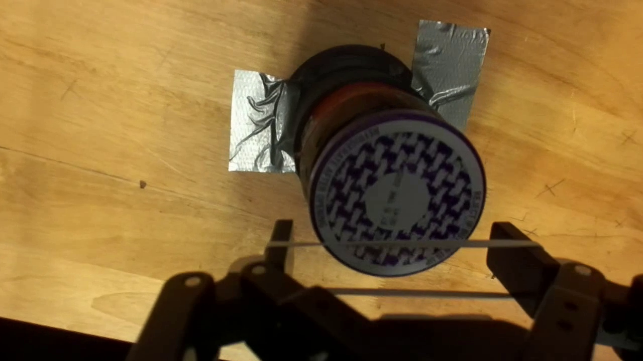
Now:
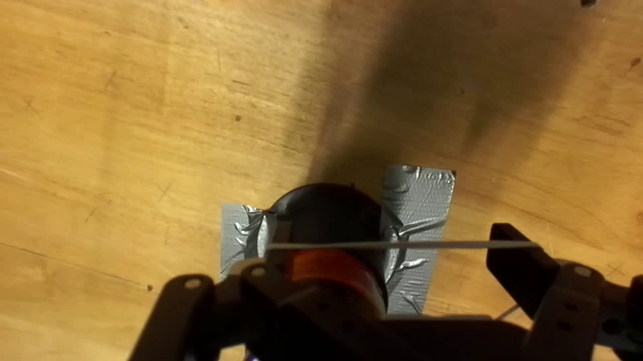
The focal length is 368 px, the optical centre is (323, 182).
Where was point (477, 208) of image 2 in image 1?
[508, 73]
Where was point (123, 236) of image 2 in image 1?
[111, 117]
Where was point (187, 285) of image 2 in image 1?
on the gripper
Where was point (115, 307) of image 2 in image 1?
[98, 211]
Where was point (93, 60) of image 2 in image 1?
out of view
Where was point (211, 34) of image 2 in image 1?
out of view
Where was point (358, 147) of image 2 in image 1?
[391, 0]
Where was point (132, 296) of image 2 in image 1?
[120, 197]
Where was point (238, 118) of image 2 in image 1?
out of view
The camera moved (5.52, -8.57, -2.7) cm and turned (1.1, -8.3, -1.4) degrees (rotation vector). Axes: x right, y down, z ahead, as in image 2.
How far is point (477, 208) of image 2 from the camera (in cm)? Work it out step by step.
Match in image 1: (508, 73)
Lens distortion: small
With the camera's turn undone = (508, 73) rotated by (-1.1, 8.3, 1.4) degrees = (582, 77)
Parallax in y = 77 - 208 = -131 px
Pixels from centre = 77 - 182 = -105 px
Depth = (focal length * move down - pixels from centre * move ahead) / parallax = (368 * (-8.57) - (-105) * (-2.7)) / (-131) = (-3153.76 - 283.5) / (-131) = -3437.26 / (-131) = 26.2 cm
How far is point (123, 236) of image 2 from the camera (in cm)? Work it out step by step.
Match in image 1: (111, 117)
Lens distortion: small
With the camera's turn undone = (111, 117) rotated by (-1.1, 8.3, 1.4) degrees = (179, 124)
Parallax in y = 124 - 236 = -112 px
Pixels from centre = 124 - 182 = -58 px
Depth = (focal length * move down - pixels from centre * move ahead) / parallax = (368 * (-8.57) - (-58) * (-2.7)) / (-112) = (-3153.76 - 156.6) / (-112) = -3310.36 / (-112) = 29.6 cm
